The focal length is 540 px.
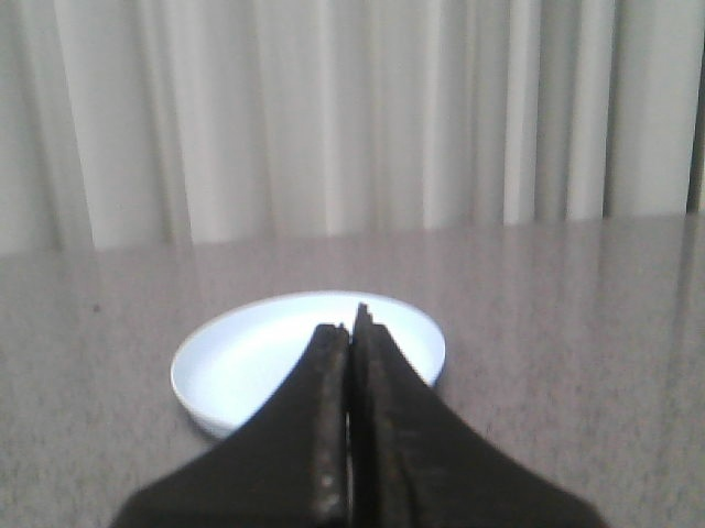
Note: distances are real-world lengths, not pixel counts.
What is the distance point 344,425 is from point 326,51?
652mm

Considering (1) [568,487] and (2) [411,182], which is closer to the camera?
(1) [568,487]

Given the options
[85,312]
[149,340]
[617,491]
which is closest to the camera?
[617,491]

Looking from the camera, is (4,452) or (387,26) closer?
(4,452)

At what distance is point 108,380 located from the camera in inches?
15.48

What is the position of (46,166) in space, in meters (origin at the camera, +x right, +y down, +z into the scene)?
(-0.412, -0.098, 0.732)

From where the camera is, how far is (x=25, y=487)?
0.287 metres

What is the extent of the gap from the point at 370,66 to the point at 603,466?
55.4 centimetres

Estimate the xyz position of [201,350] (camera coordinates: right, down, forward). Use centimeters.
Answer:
(-11.1, 8.1, 39.6)

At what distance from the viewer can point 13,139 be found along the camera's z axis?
2.317 feet

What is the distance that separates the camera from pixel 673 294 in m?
0.477

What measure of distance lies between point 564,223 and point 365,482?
70.0 cm

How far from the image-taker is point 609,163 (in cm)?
74.7

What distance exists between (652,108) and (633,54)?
0.244ft

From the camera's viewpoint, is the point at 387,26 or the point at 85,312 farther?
the point at 387,26

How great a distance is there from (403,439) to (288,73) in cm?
67.5

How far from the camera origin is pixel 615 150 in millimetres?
741

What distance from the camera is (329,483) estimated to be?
63 millimetres

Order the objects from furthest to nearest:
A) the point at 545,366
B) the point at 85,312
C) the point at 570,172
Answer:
the point at 570,172
the point at 85,312
the point at 545,366

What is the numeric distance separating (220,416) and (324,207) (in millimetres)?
430

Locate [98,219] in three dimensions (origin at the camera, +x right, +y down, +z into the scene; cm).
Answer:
(-33.8, -2.7, 72.1)

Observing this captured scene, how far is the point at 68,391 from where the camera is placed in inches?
14.98

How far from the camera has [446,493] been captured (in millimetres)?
61
